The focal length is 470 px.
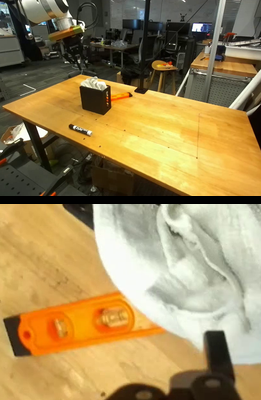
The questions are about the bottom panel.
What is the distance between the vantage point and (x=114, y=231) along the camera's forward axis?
0.250 metres

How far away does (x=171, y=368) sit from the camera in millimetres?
416

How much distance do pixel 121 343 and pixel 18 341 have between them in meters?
0.099

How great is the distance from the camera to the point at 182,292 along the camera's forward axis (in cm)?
23.8

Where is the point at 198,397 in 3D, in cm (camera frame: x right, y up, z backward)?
(1.8, -2.4, -12.0)

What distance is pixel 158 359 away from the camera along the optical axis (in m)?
0.420

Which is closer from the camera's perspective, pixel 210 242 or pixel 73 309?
pixel 210 242

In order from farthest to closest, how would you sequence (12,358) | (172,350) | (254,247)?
(12,358), (172,350), (254,247)

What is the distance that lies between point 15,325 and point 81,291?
7.1 centimetres

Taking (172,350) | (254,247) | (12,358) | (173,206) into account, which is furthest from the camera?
(12,358)

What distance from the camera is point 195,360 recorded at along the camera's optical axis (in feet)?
1.328

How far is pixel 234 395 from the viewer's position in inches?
4.72

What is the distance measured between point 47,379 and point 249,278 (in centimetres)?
29.0

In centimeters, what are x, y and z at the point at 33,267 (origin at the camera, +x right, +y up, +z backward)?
(-8.9, 3.2, -45.0)

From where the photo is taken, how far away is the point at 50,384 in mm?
473

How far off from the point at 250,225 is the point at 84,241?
8.15 inches

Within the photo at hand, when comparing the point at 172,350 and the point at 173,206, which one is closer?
the point at 173,206

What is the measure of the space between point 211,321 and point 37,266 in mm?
253

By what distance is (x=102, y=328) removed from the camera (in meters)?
0.421

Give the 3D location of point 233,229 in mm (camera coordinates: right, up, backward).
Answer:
(56, 40, -252)

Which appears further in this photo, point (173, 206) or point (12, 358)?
point (12, 358)

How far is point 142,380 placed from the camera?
43.2 centimetres

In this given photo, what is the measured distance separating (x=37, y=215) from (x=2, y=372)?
166mm
